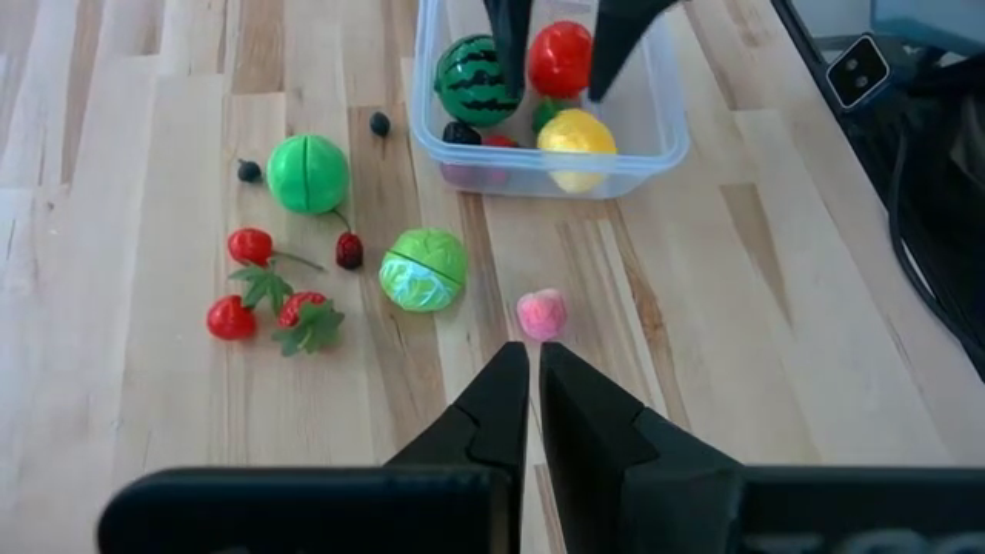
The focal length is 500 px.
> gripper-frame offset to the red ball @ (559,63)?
Right by 3 centimetres, up by 8 centimetres and forward by 27 centimetres
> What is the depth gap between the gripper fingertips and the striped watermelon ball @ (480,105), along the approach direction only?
26 centimetres
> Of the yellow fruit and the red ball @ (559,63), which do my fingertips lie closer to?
The yellow fruit
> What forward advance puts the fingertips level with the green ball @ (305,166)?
21 centimetres
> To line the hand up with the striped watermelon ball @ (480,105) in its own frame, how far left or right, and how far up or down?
Left by 2 centimetres and up by 5 centimetres
